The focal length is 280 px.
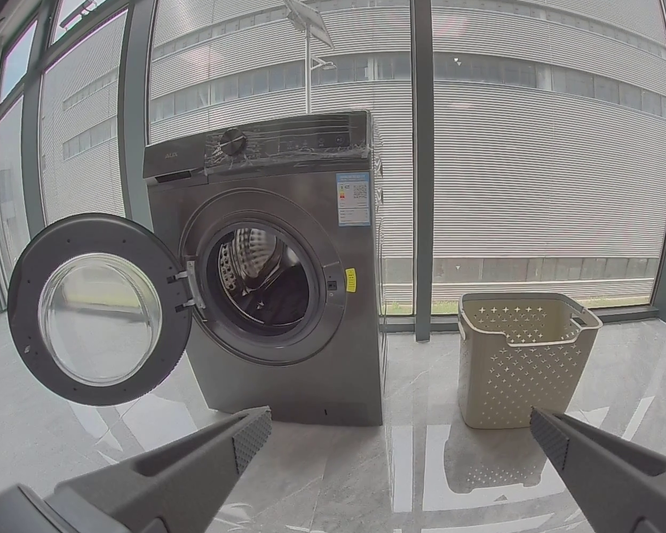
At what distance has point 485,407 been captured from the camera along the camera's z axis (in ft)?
2.04

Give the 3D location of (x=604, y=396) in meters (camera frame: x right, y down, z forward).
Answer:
(0.894, 0.455, 0.597)

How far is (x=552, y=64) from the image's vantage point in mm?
766

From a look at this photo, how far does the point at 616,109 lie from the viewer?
734 mm

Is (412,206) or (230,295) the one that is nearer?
(230,295)

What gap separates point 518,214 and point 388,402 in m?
0.93

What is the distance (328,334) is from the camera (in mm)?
664

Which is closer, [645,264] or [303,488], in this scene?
[303,488]

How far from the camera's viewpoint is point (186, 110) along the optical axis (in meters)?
1.26

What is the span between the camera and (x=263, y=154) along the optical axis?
22.02 inches

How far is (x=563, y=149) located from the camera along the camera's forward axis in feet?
2.84

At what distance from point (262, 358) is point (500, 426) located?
693 millimetres

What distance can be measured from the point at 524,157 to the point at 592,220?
18.54 inches

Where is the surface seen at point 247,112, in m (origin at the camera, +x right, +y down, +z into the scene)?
(-0.415, -0.699, 1.190)

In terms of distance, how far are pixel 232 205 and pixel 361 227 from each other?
29.5 cm

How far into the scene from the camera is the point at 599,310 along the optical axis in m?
1.04

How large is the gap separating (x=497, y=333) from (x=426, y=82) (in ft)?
2.93

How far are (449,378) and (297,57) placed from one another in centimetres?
146.3

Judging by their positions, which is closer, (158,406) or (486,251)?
(158,406)

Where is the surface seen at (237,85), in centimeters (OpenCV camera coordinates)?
(-47.6, -83.2, 116.5)

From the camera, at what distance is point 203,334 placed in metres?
0.76
